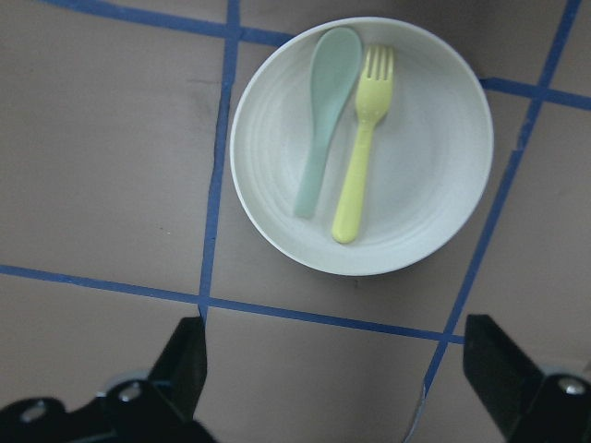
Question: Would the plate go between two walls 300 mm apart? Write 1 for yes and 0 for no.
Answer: 1

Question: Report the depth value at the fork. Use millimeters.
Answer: roughly 311 mm

